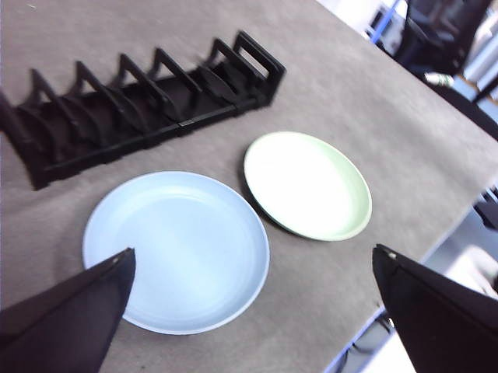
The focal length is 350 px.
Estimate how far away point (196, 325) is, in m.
0.35
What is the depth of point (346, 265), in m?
0.47
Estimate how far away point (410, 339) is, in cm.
10.9
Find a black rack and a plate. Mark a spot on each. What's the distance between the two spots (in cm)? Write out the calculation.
Black rack: at (75, 131), depth ≈ 38.9 cm
Plate: at (198, 238), depth ≈ 42.0 cm
Gap in the image plane ≈ 17.8 cm
Depth gap = 42.0 − 38.9 = 3.1 cm
Total distance = √(gap in the image plane² + depth gap²) = √(17.8² + 3.1²) = 18.1 cm
